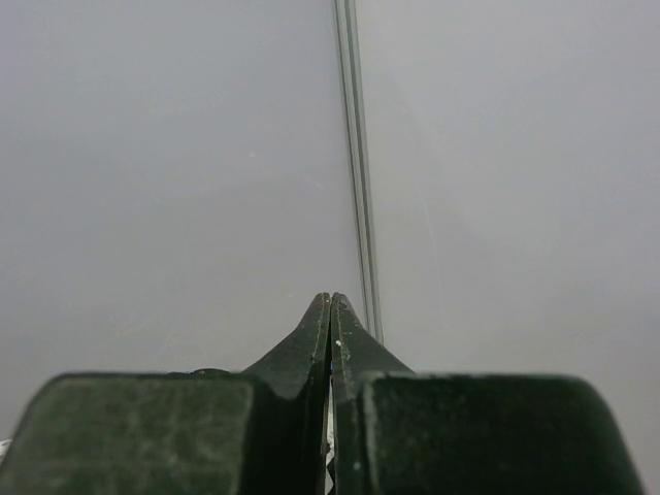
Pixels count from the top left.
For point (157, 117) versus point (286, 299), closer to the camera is point (157, 117).
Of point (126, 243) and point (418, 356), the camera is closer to point (126, 243).
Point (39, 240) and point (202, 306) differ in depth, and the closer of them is point (39, 240).
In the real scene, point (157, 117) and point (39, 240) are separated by 26.2 centimetres, point to point.
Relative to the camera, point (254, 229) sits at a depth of 78.0 centimetres.
